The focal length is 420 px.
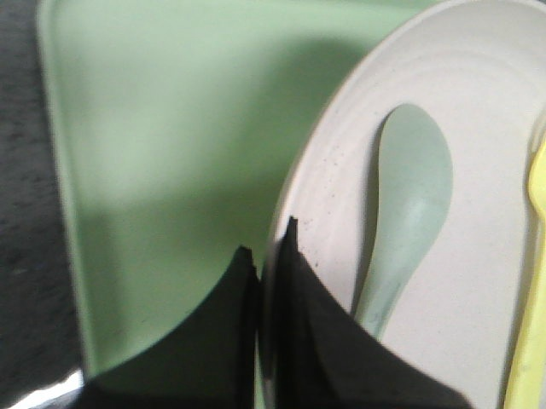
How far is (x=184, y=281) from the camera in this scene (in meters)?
0.19

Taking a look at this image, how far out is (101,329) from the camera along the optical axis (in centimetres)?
16.6

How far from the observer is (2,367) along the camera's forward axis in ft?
0.49

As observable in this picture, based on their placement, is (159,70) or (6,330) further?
(159,70)

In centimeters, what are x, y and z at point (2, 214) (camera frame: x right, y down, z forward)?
(-10.1, 1.1, 15.7)

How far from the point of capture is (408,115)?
0.19 meters

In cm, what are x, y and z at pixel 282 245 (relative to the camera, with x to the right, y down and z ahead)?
(0.3, 1.7, 11.9)

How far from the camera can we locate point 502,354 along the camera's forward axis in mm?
219

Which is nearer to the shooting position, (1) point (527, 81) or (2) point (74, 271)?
(2) point (74, 271)

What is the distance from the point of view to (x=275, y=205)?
219 millimetres

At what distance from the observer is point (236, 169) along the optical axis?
21.1 cm

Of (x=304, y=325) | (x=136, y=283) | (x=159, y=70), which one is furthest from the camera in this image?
(x=159, y=70)

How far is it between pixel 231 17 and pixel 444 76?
0.11 m

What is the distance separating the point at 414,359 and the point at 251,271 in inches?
4.94

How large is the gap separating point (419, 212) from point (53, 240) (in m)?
0.15

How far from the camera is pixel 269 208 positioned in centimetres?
21.8

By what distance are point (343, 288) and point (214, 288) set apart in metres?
0.09

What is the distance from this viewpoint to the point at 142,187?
18.5 cm

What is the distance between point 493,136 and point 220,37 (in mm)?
147

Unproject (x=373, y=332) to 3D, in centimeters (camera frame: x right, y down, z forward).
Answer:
(4.4, 6.5, 18.5)

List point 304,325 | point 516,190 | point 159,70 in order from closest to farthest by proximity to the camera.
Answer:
point 304,325 < point 159,70 < point 516,190

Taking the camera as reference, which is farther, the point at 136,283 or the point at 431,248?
the point at 431,248

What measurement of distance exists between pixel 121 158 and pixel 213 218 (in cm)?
5.0
